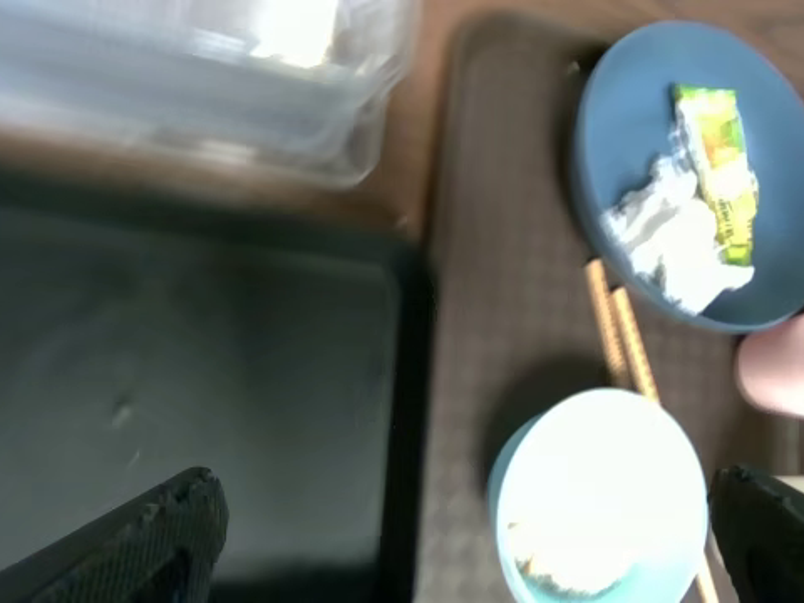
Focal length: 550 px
**Question:** Between the black tray @ column 164, row 335 and the image centre, which has the larger pixel x-coordinate, the centre or the object?
**Answer:** the centre

**Question:** If a spotlight crossed the photo starting at the left edge, would it light the bowl @ column 674, row 52 after or before lighting the centre?
**Answer:** after

